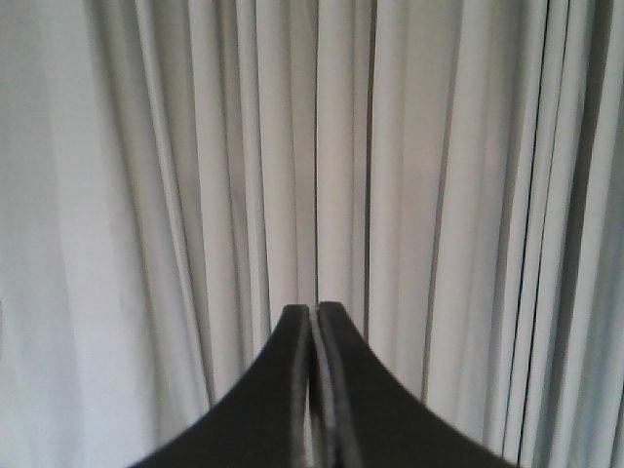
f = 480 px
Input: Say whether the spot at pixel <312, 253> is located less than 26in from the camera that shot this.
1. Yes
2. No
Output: 2
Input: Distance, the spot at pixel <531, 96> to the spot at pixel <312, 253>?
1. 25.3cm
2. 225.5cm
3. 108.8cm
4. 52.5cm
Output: 4
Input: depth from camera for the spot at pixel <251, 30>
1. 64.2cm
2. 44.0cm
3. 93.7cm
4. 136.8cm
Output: 3
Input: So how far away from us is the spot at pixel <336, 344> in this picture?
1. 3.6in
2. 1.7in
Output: 1
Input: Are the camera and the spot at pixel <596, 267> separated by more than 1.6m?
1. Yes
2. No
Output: 2
